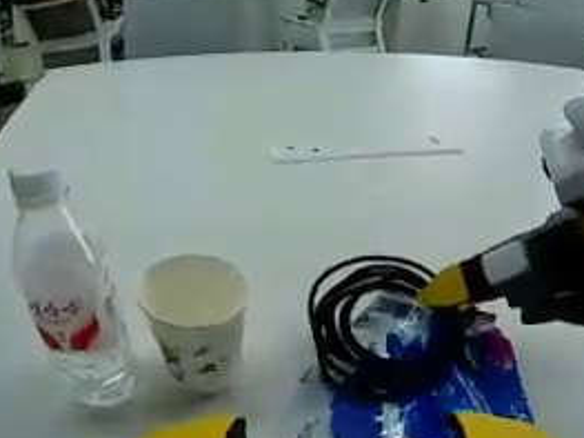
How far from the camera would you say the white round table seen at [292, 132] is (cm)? 69.2 cm
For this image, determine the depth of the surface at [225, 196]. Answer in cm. 53.1 cm
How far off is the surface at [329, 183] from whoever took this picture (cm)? 56.5 cm
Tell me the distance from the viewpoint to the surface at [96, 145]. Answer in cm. 63.8 cm
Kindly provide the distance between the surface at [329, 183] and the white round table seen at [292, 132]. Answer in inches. 6.3 in
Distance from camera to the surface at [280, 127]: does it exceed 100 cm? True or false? False
